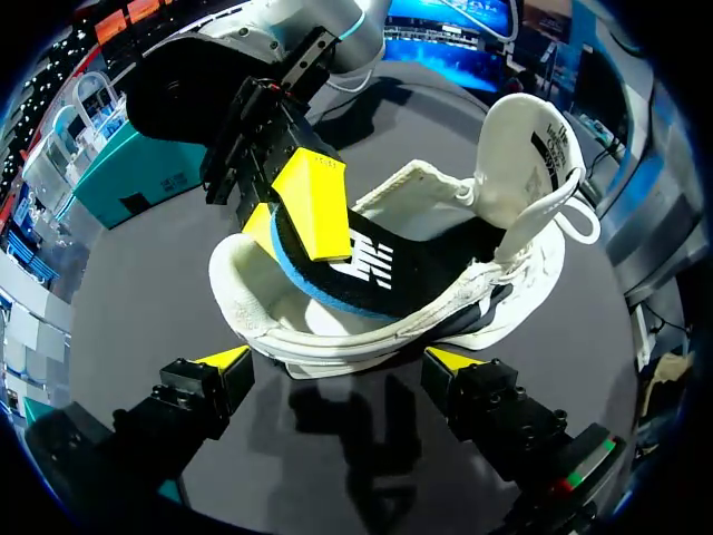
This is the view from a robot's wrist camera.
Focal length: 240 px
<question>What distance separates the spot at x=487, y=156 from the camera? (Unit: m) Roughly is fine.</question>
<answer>0.09 metres</answer>
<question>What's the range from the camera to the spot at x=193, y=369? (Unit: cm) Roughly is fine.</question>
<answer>6 centimetres</answer>
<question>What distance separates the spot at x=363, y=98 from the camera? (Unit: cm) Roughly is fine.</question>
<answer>41 centimetres</answer>
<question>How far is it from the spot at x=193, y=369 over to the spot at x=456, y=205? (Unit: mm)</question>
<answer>158 millimetres</answer>
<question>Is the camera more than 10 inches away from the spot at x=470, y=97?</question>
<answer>yes</answer>
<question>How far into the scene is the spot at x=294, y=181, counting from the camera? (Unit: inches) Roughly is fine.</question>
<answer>3 inches</answer>
